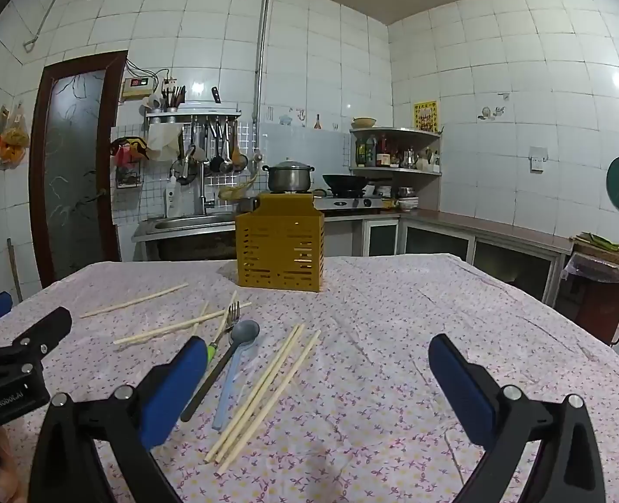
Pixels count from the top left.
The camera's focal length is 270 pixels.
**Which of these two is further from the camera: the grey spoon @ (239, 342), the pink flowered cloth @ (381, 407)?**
The grey spoon is the farther one.

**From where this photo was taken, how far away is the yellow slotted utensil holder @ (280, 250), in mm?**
458 millimeters, roughly.

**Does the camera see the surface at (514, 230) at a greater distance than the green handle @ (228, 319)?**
yes

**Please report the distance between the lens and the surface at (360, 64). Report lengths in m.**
That's 1.919 meters.

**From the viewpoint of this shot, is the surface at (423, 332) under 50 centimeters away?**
yes

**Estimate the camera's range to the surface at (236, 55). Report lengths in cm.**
Roughly 140.6 centimeters from the viewpoint.

